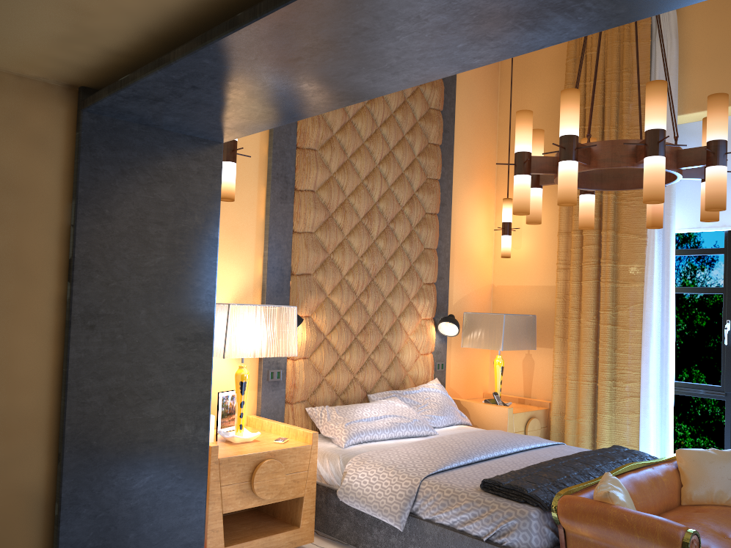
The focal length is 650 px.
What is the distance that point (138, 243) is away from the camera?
98.4 inches

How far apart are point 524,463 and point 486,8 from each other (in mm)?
2975

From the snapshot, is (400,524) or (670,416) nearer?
(400,524)

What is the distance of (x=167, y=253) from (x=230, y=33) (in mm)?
1169

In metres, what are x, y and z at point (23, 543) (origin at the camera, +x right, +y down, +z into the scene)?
(-1.18, 0.93, 2.24)

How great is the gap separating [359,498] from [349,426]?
2.31 feet

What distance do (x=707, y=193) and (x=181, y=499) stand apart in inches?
105

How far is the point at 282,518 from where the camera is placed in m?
3.82

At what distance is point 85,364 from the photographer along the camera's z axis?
2356 millimetres

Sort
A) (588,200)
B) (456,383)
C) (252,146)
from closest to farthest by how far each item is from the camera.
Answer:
(588,200) < (252,146) < (456,383)

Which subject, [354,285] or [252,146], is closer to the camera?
[252,146]

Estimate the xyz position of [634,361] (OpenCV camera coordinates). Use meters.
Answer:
(2.06, 0.67, 4.97)

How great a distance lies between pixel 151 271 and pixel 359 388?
259 cm

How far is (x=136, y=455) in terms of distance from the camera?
8.14 feet

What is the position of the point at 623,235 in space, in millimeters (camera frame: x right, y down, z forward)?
(2016, -298, 5079)

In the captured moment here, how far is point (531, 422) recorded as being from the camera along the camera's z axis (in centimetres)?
528

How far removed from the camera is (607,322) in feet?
16.7

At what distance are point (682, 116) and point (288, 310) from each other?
343 centimetres

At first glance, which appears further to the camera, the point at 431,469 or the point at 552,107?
the point at 552,107

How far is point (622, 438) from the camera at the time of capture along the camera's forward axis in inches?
197

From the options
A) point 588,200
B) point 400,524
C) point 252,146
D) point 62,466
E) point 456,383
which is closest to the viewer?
point 62,466

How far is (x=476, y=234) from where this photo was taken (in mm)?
5988

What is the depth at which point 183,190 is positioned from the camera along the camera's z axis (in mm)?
2629
